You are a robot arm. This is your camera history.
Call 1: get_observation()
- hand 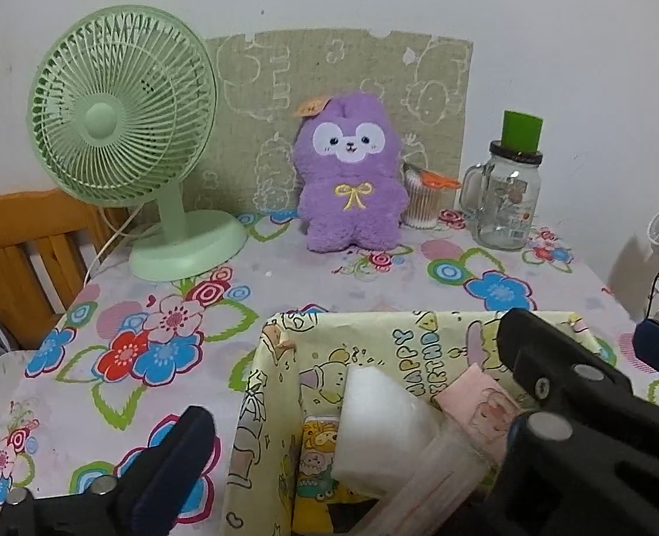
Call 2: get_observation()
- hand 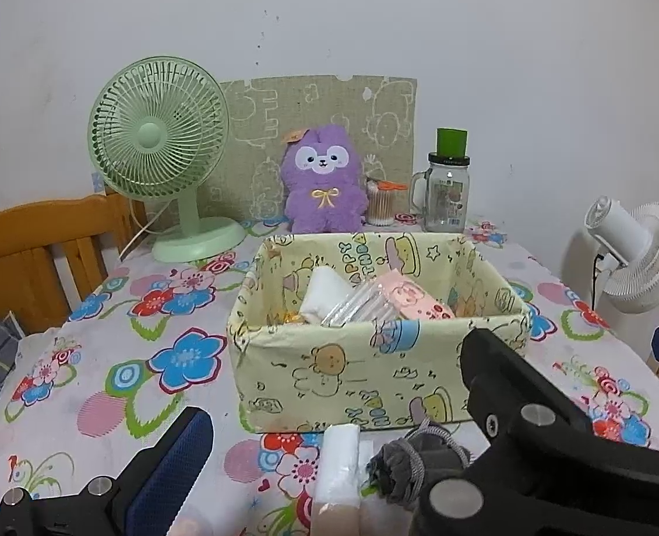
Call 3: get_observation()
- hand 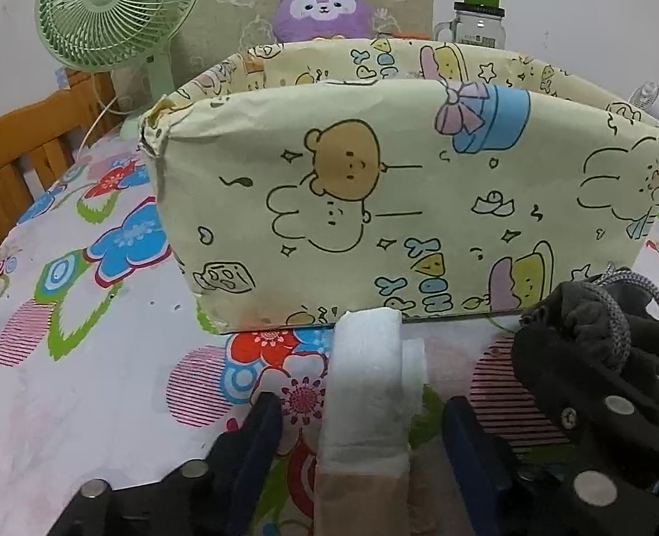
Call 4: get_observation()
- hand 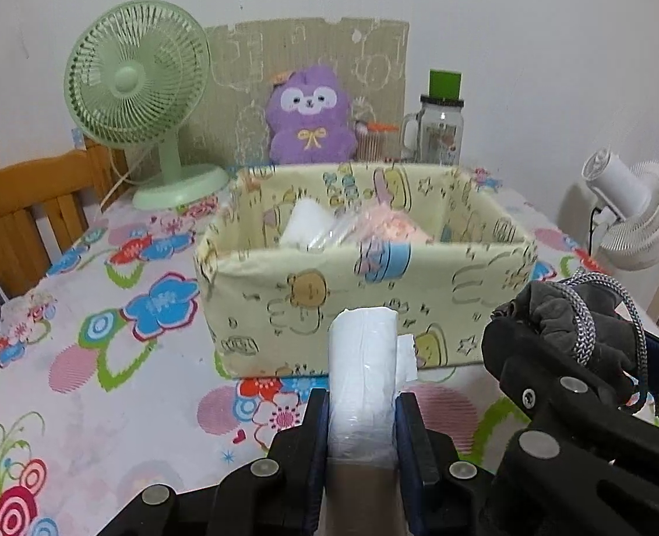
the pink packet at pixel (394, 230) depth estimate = 11.3 inches.
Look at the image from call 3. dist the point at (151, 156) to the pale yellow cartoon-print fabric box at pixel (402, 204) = 2.9 inches.
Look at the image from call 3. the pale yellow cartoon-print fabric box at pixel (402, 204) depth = 4.0 inches.
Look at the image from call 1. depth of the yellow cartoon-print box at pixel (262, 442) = 5.5 inches.
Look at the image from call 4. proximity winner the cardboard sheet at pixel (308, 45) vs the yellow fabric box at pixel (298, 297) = The yellow fabric box.
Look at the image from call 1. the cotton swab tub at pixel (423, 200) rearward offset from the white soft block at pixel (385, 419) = 12.2 inches.
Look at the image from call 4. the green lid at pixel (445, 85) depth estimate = 19.5 inches.
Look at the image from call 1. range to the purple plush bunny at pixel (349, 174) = 16.5 inches.
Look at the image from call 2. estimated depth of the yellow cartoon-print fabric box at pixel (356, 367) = 8.1 inches.
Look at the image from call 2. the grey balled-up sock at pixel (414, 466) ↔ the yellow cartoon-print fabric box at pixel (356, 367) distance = 2.7 inches.
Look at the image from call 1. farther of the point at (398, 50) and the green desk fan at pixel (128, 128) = The point at (398, 50).
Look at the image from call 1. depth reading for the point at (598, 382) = 2.1 inches.
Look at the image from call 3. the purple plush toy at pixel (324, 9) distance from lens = 15.7 inches.
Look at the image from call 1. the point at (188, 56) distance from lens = 10.5 inches.
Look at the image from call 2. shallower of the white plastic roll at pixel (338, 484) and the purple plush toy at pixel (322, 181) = The white plastic roll.
